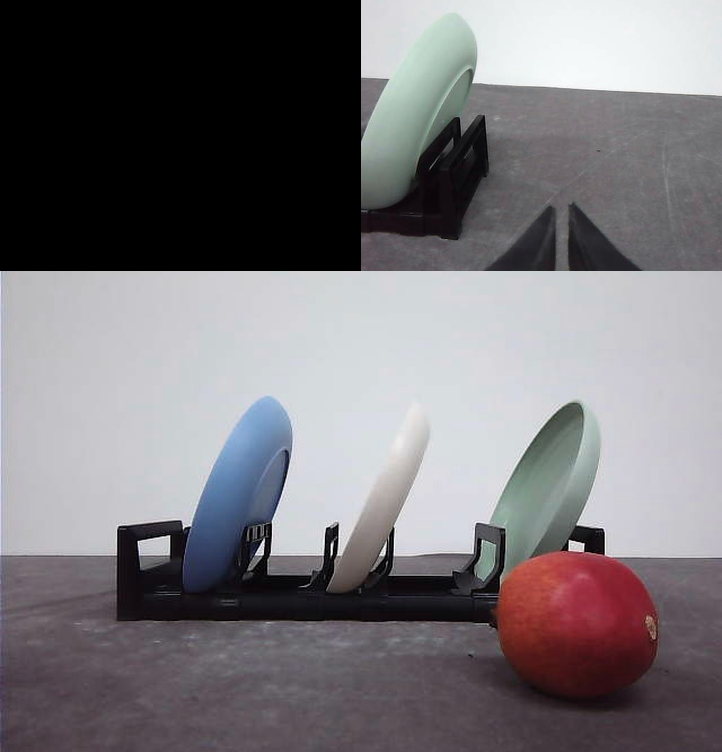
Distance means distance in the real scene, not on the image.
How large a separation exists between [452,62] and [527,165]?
0.199 metres

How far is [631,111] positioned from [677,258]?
1.187ft

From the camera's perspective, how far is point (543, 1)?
663 millimetres

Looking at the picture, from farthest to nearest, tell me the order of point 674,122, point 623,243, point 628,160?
1. point 674,122
2. point 628,160
3. point 623,243

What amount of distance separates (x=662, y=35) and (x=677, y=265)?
0.523m

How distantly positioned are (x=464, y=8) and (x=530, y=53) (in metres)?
0.161

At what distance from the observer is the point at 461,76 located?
29.9 cm

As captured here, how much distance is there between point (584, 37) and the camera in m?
0.684

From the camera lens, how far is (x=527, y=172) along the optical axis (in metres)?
0.412

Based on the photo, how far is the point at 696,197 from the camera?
14.53 inches

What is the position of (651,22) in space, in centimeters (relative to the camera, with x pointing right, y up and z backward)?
(22.8, 23.4, -65.7)

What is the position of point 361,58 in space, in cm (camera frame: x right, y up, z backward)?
(-40.3, 17.2, -75.1)

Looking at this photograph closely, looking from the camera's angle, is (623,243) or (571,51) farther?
(571,51)

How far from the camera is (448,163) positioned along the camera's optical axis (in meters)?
0.282

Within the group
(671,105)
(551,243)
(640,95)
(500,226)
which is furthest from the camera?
(640,95)

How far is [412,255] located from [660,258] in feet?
0.727

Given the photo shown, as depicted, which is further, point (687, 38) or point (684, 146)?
point (687, 38)

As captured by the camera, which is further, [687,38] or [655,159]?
[687,38]

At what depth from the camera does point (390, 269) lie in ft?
0.904

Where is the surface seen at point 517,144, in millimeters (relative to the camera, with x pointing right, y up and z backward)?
(-36, -13, -481)

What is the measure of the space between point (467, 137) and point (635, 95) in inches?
18.46

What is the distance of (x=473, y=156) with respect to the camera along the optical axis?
36.8cm

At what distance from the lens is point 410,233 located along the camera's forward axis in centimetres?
30.9
